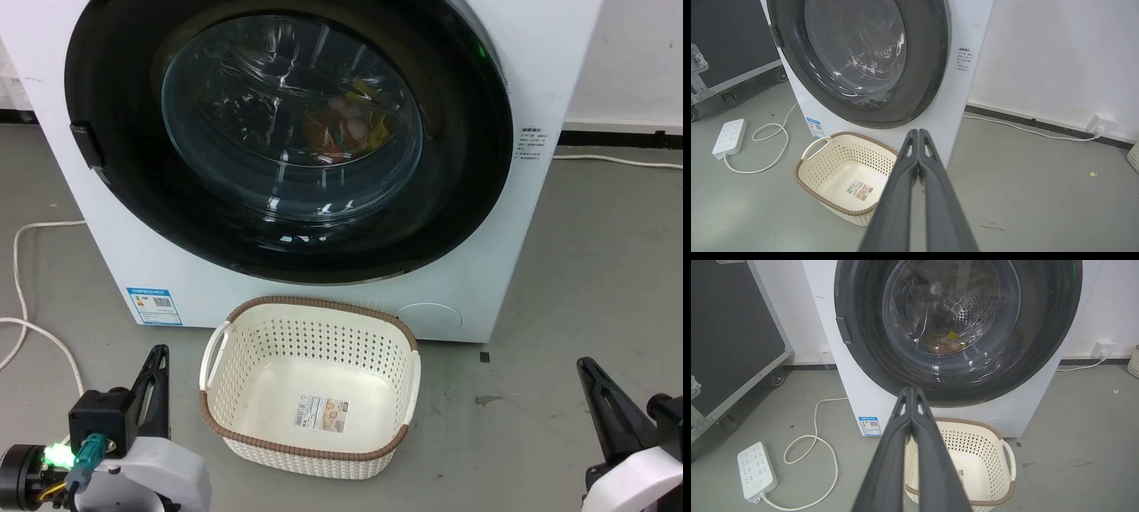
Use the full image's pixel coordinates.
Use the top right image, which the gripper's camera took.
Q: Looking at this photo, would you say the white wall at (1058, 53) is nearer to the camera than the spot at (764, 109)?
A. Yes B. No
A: A.
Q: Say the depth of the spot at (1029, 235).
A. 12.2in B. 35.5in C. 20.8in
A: C.
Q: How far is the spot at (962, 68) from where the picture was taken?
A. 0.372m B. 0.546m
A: A.
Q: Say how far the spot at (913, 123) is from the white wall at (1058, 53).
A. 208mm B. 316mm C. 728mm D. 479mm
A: C.
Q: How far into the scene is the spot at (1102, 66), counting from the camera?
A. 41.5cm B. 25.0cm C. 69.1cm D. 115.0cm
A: C.
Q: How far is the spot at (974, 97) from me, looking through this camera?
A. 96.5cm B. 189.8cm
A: A.
